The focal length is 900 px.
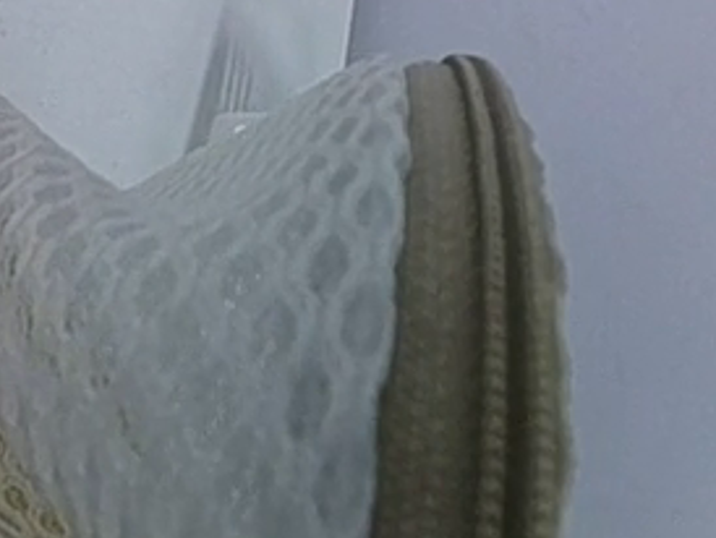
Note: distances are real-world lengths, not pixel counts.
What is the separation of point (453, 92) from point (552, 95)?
0.719 m

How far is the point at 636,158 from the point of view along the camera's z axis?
769 millimetres

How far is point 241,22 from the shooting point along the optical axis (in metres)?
0.554

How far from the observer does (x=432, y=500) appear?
0.073 meters

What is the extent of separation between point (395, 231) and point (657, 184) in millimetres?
728

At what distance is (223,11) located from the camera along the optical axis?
20.80 inches

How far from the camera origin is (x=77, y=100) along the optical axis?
387 millimetres

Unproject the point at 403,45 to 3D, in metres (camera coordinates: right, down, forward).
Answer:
(0.040, -0.209, 0.821)

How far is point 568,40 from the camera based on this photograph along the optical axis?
30.90 inches

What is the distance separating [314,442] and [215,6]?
0.475 meters

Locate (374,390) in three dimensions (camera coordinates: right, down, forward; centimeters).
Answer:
(0.2, 1.1, 8.0)

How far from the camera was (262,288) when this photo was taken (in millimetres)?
92

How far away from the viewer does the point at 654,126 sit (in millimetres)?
765

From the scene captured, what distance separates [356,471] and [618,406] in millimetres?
737

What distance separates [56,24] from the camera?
36.2cm

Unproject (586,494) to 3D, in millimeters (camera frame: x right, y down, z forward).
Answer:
(206, 204, 774)

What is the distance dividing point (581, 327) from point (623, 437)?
0.106 metres

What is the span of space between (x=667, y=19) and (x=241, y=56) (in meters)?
0.416
